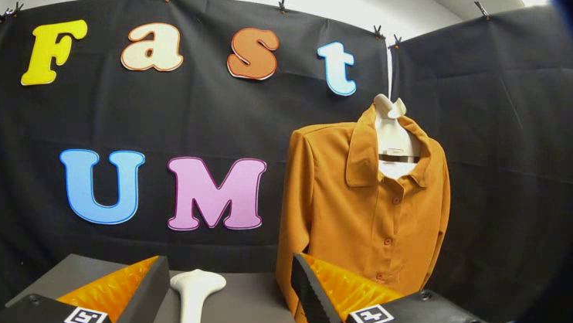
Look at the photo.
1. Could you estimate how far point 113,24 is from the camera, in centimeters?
I'd estimate 66.4 cm.
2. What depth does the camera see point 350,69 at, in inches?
The depth is 44.2 in.
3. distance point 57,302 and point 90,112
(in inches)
Roughly 35.0 in.
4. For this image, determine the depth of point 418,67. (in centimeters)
I'd say 108.7 cm.
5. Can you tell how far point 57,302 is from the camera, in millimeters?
Somewhere near 50 mm.
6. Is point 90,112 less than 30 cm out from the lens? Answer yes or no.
no
